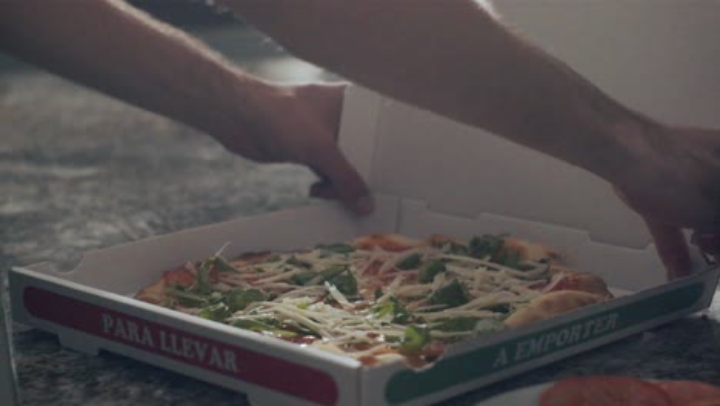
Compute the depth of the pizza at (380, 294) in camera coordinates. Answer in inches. 43.8 in.
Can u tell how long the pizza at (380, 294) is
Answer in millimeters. 290 mm.
